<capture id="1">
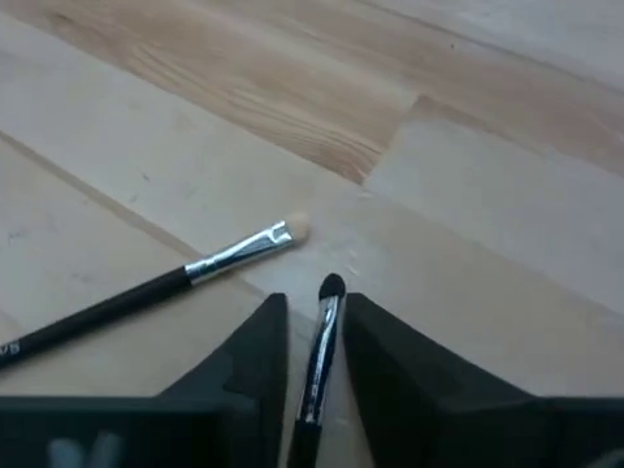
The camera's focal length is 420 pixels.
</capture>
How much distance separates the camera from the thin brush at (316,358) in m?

0.093 metres

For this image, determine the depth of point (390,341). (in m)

0.078 metres

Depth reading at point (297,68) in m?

0.128 metres

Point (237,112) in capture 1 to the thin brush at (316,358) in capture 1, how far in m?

0.071 metres

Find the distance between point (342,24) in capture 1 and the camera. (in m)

0.137 metres

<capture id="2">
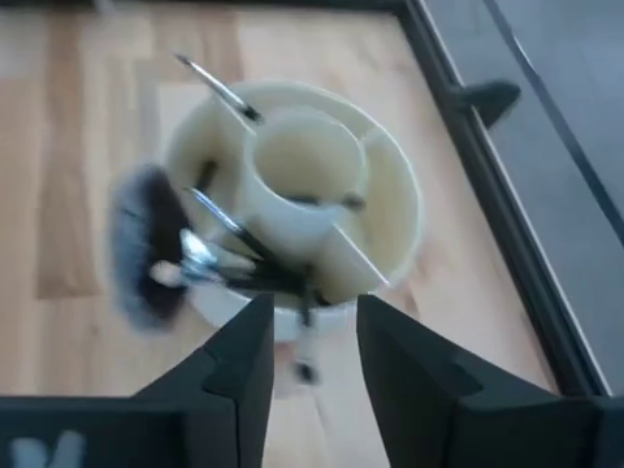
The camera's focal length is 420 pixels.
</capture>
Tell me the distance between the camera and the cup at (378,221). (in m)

0.245 metres

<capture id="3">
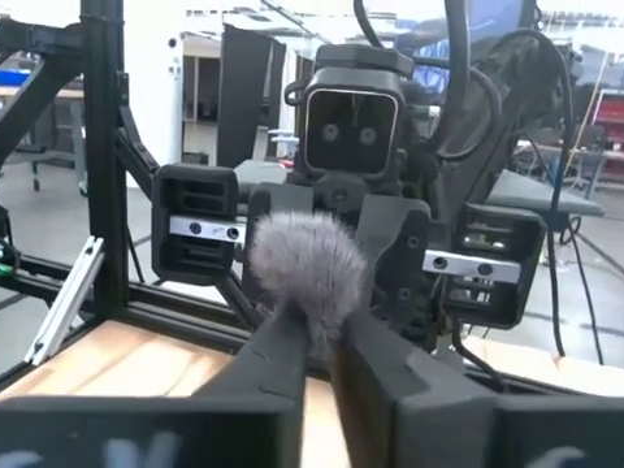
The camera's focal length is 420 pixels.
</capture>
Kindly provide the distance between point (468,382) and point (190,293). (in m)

0.539 metres

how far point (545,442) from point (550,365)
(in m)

0.572 metres

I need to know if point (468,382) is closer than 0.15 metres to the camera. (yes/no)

Yes

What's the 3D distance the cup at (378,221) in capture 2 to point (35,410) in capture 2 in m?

0.221 metres

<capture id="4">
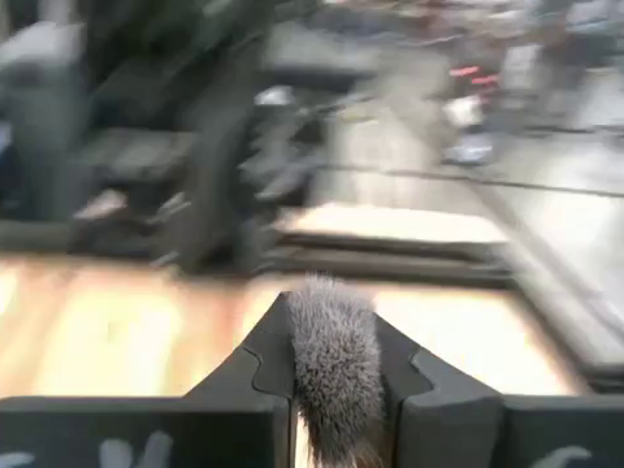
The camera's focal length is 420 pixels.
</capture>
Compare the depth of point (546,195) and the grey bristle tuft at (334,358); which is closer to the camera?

The grey bristle tuft at (334,358)

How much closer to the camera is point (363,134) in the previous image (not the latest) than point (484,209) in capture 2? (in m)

0.187 metres

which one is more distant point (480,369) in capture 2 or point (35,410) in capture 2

Point (480,369) in capture 2

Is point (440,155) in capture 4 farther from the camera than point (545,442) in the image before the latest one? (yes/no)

Yes

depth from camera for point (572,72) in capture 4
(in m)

4.048 metres

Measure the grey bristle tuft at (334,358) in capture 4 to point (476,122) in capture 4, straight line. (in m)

3.330 metres

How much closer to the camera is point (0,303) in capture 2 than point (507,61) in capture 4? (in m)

3.772 metres

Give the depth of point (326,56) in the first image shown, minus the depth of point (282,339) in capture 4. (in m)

0.053 metres

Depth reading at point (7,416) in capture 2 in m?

0.033 metres

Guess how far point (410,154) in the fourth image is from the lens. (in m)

3.277 metres

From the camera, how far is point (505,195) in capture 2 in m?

0.375 metres

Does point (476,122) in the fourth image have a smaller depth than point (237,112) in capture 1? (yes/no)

No

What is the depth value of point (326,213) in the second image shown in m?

0.204 metres

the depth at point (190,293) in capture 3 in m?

0.566 metres

